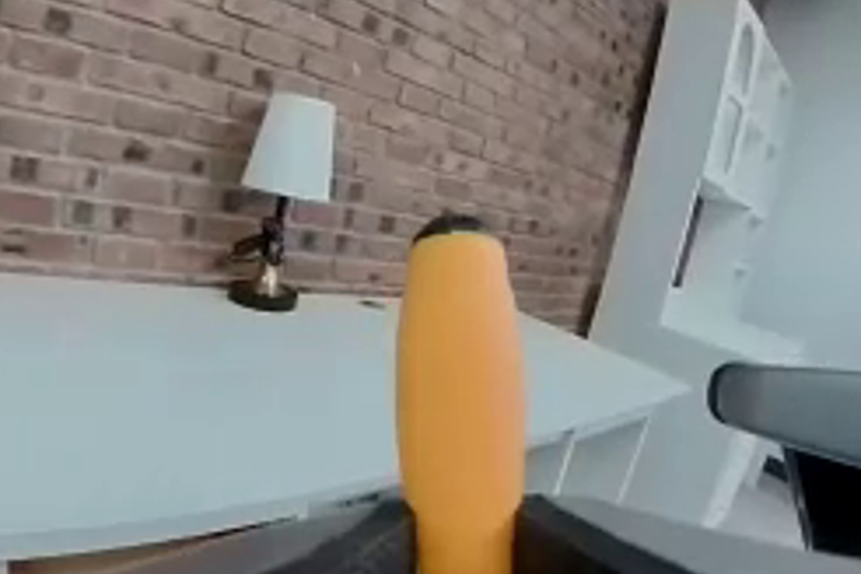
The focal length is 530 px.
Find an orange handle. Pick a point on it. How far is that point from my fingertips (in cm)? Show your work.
Where the fingertips would meet: pixel (486, 483), depth ≈ 11.0 cm
Orange handle: pixel (460, 467), depth ≈ 9.5 cm
Ahead = object depth - fingertip depth = 9.5 - 11.0 = -1.5 cm
Right of the fingertips ≈ -0.6 cm
Down from the fingertips ≈ -1.0 cm
Straight-line distance = sqrt(ahead^2 + right^2 + down^2) = sqrt((-1.5)^2 + (-0.6)^2 + (-1.0)^2) = 1.9 cm
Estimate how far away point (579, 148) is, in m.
1.697
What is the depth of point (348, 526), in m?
0.087
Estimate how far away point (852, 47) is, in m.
2.358
